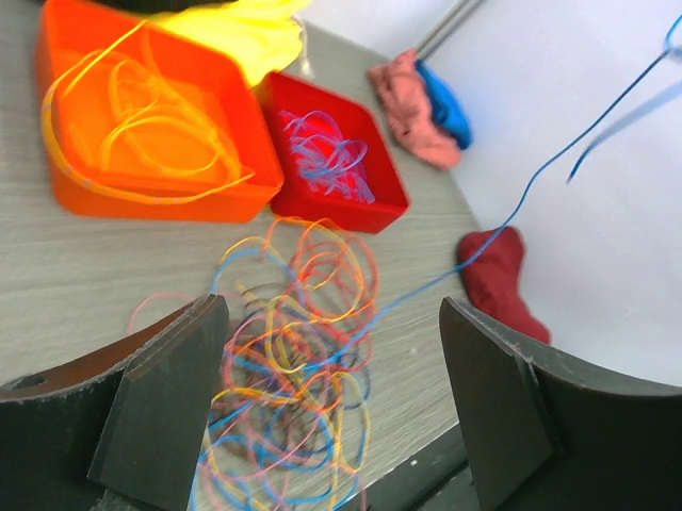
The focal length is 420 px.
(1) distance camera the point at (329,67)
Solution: 0.722 m
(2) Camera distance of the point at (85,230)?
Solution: 0.323 m
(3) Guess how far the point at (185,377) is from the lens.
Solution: 0.110 m
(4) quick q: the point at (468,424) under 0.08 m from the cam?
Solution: no
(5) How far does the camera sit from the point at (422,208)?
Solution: 0.694 m
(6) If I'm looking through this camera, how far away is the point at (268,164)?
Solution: 0.421 m
